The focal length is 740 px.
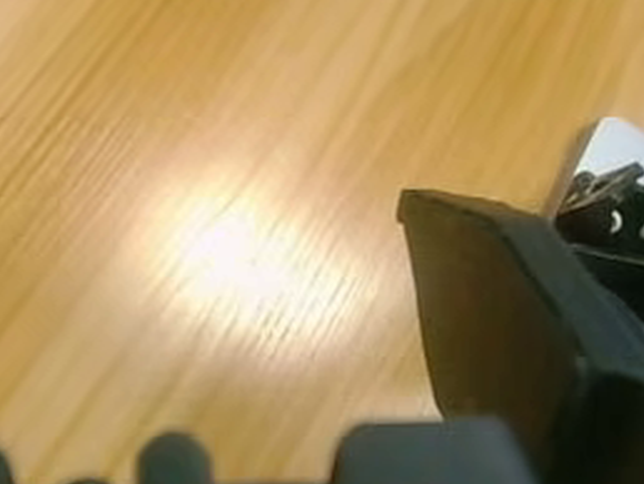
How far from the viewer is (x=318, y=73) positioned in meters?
0.306

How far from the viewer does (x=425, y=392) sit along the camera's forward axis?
0.951 ft

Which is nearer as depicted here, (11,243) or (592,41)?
(11,243)

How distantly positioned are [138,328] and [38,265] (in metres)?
0.041

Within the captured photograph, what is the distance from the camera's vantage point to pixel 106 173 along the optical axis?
260 millimetres

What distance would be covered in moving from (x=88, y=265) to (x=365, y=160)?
118mm

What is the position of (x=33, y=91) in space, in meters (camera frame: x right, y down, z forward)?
(-0.103, -0.056, 0.257)

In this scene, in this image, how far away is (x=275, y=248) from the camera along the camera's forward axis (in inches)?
11.03

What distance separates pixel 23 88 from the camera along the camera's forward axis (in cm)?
25.6

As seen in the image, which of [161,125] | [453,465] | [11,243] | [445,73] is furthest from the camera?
[445,73]

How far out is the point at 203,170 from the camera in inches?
10.86

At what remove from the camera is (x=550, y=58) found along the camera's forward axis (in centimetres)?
35.4

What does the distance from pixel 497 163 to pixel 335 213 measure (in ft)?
0.252

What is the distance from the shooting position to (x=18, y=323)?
235 millimetres

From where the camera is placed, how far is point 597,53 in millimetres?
365

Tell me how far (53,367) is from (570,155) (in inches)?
9.12

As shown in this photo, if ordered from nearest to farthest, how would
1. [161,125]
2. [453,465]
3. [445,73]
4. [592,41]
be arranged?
[453,465] < [161,125] < [445,73] < [592,41]

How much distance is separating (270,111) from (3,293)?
124 millimetres

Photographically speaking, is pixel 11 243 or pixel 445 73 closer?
pixel 11 243

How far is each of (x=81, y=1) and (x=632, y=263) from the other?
0.738ft

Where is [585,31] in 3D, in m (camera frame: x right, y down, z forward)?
(0.112, -0.092, 0.366)

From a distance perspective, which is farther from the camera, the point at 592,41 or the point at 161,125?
the point at 592,41

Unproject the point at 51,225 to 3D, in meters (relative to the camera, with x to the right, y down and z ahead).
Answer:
(-0.093, -0.006, 0.247)
